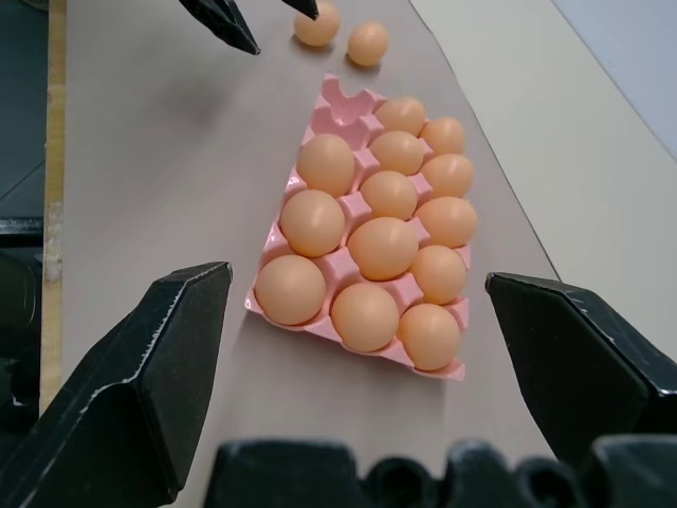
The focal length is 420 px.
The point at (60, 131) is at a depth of 26.9 centimetres.
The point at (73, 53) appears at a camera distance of 30.5 centimetres.
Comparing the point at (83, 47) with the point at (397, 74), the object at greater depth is the point at (397, 74).
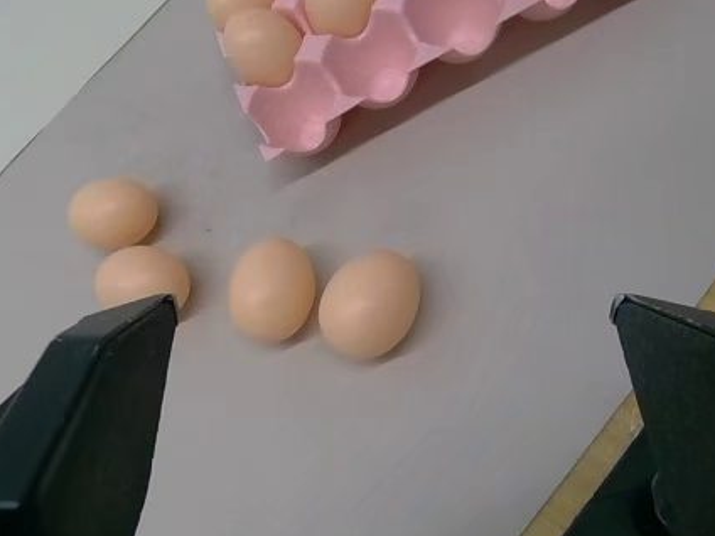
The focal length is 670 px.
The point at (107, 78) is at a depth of 41.5 centimetres.
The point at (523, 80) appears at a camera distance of 31.3 centimetres.
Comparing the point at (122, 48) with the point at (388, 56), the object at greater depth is the point at (122, 48).
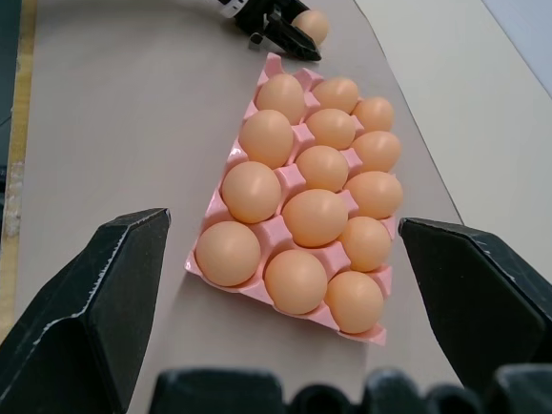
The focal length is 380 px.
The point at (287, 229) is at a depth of 25.0 centimetres.
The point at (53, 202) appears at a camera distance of 22.7 centimetres.
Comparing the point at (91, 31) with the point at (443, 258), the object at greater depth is the point at (91, 31).
